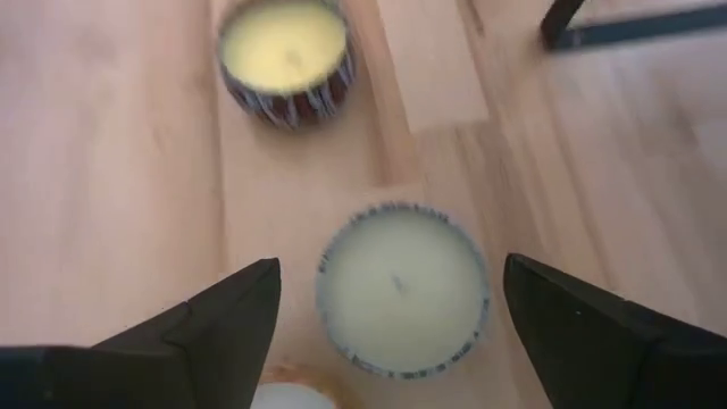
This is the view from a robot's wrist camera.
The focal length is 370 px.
Where in the image do you see a tin, and how far from the camera (in mm)? Don't guess: give "N/A" if it isn't shown. Answer: (400,288), 133 millimeters
